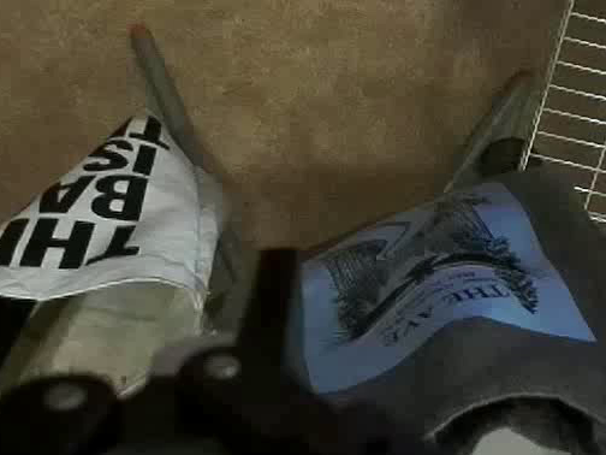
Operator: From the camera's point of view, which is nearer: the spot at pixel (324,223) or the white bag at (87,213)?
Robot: It's the white bag at (87,213).
